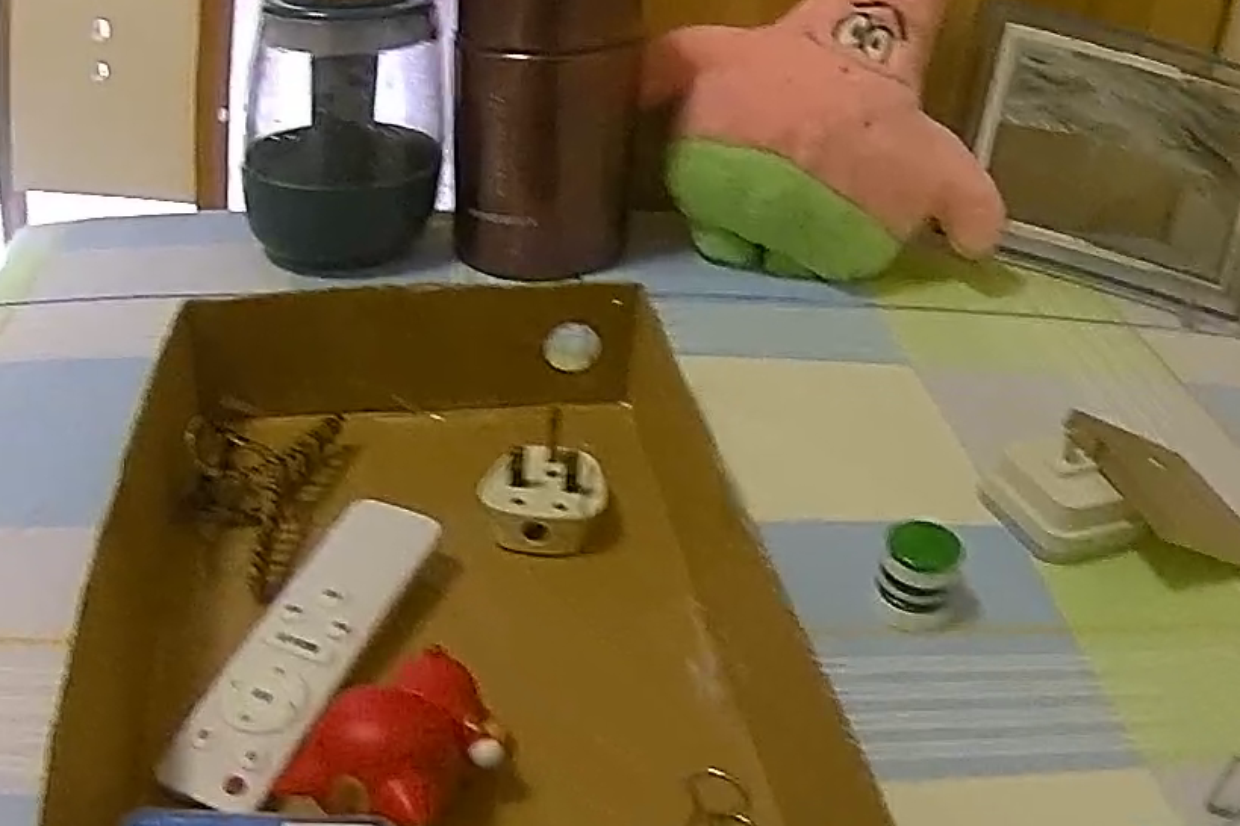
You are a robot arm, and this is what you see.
### From the camera's viewpoint, should the green-topped striped cap near [922, 581] be moved right or left to close the sideways gap to the white remote?
left

### To stretch a string straight from the camera to one object, which needs the shorter string, the brown canister or the red toy?
the red toy

### A vertical partition drawn in the image halfway between the pink star plush and the white remote splits the picture in two. Which part holds the white remote: right or left?
left

### Suppose the image is a map with north at the bottom. Is the red toy north of the brown canister?
yes

### After the wrist spins the camera half a turn around its viewing axis, where would the tan card near [1181, 503] be relative to the pink star plush: left or right?
left

### In a top-to-bottom list of what's in the photo, would the white remote be placed ahead of the pink star plush?
no

